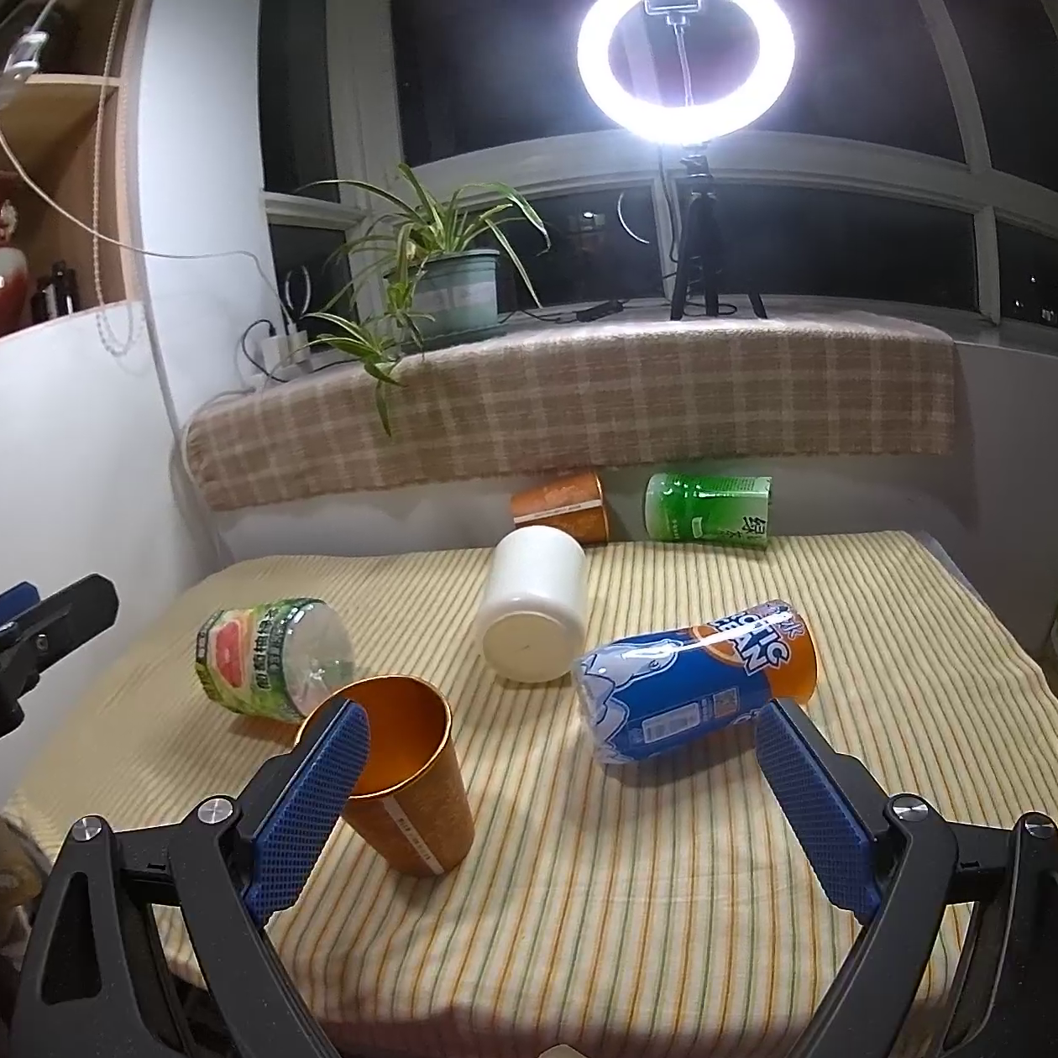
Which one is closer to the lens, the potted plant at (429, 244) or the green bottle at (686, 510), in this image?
Between the green bottle at (686, 510) and the potted plant at (429, 244), the nearer to the camera turns out to be the green bottle.

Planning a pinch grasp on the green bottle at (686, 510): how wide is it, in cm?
The true width of the green bottle at (686, 510) is 5.9 cm.

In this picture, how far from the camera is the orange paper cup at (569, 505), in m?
The orange paper cup at (569, 505) lies at roughly 0.468 m from the camera.

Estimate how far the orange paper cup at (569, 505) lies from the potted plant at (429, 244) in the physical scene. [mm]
The distance of the potted plant at (429, 244) from the orange paper cup at (569, 505) is about 383 mm.

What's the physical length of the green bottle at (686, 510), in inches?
Tip to tip, the green bottle at (686, 510) measures about 4.4 in.

